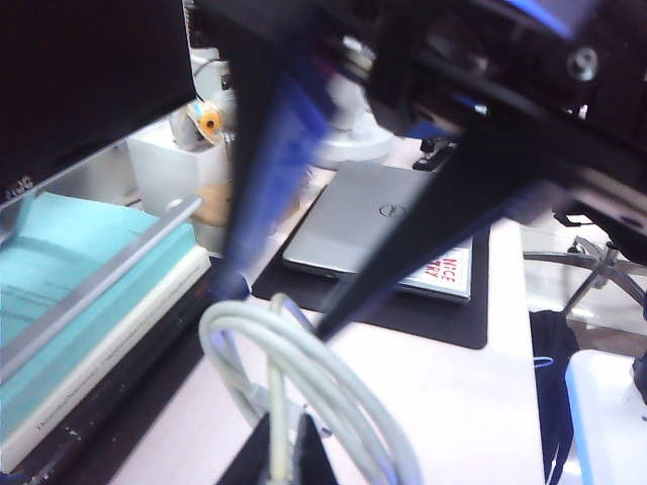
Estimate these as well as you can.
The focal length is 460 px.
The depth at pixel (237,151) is 127mm.
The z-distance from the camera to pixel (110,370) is 374mm.
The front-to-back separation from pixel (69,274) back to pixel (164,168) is 202mm.
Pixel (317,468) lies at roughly 78mm from the camera.
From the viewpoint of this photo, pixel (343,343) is 477mm away.
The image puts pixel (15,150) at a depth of 332mm.
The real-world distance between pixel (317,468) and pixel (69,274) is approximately 390mm.
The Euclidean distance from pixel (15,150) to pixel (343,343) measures 328mm.
